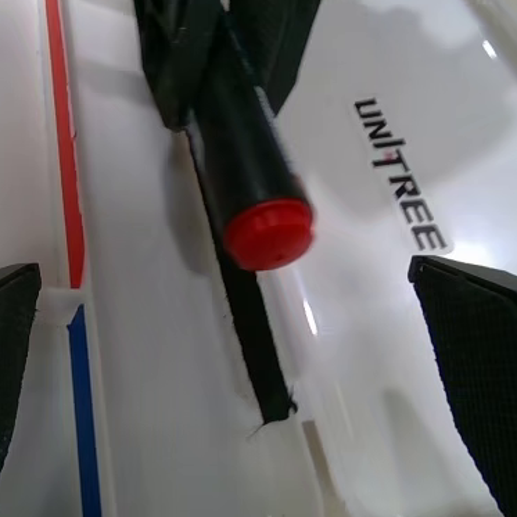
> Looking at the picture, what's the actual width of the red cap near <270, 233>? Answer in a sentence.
It measures about 0.6 in.
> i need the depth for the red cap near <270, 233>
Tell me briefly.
About 3.8 in from the camera.
